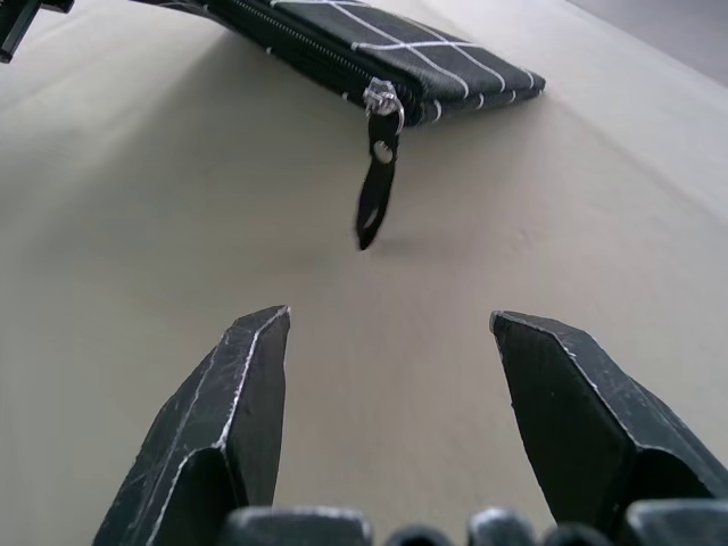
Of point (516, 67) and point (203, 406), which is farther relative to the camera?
point (516, 67)

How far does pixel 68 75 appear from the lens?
29.5 cm

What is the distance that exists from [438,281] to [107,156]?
0.657 feet

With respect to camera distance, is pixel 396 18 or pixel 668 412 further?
pixel 396 18

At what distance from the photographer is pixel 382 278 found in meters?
0.175

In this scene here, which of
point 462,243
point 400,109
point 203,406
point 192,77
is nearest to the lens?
point 203,406

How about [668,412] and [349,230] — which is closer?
[668,412]

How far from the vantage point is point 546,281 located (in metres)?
0.169

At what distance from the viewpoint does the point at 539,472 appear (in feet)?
0.254

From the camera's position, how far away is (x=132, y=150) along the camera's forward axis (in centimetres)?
24.8

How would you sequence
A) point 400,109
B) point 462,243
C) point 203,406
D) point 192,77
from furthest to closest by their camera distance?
point 192,77 → point 462,243 → point 400,109 → point 203,406

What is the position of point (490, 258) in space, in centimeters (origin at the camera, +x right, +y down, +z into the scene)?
(5.2, -0.6, 17.7)

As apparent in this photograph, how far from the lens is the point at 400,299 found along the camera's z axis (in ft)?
0.555

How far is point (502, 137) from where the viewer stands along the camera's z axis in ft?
0.684

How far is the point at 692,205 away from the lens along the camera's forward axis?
0.574 feet

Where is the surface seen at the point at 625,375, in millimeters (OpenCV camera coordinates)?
(40, 15, 67)

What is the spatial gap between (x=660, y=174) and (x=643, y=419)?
16.4 centimetres

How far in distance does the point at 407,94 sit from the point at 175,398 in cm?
11.8

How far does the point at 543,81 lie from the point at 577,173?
0.187 ft

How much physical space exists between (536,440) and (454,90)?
0.404ft

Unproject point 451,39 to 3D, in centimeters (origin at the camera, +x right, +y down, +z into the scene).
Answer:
(4.3, -11.1, 21.1)

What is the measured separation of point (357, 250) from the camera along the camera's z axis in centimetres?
18.3

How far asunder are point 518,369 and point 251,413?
0.169 feet
